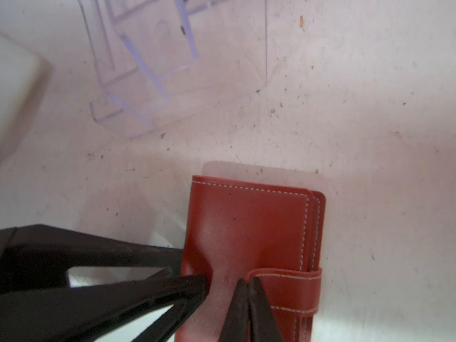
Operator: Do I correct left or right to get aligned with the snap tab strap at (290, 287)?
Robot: Right.
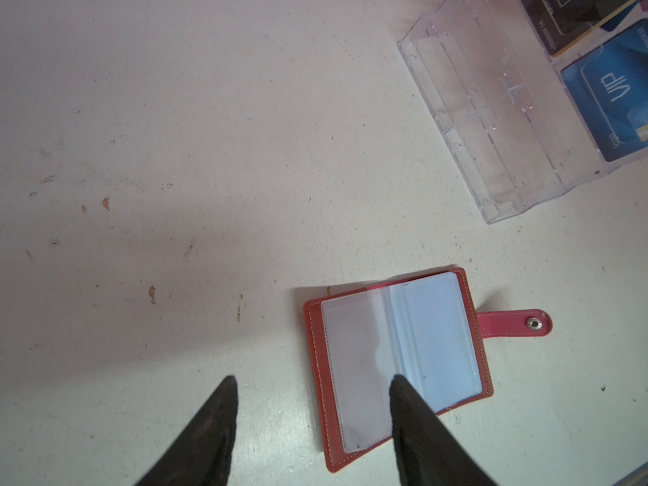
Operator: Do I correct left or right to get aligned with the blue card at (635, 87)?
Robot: Right.
